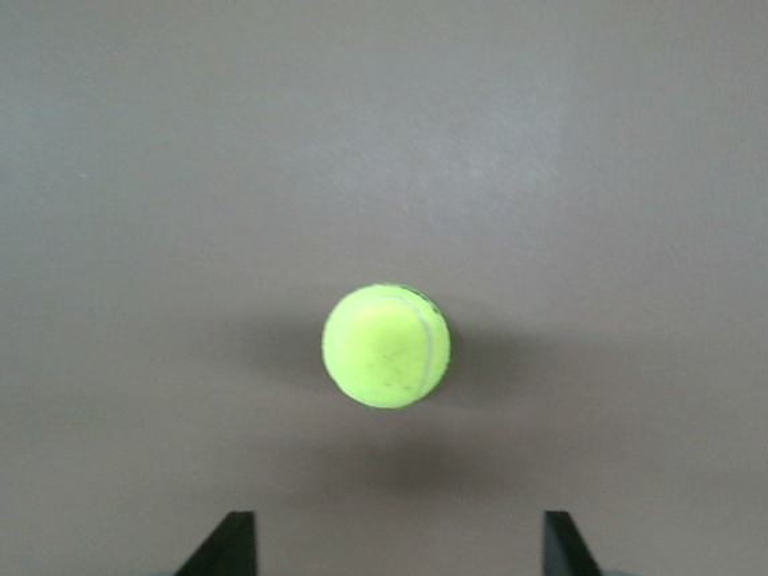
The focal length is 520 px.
(1) How wide must the gripper open to fit around the tennis ball (metres)? No need to be exact. Leave out the unit.
Solution: 0.07
(2) Estimate the camera's range to the tennis ball. (in metres) No need to be exact. Leave out the unit.
Solution: 0.26
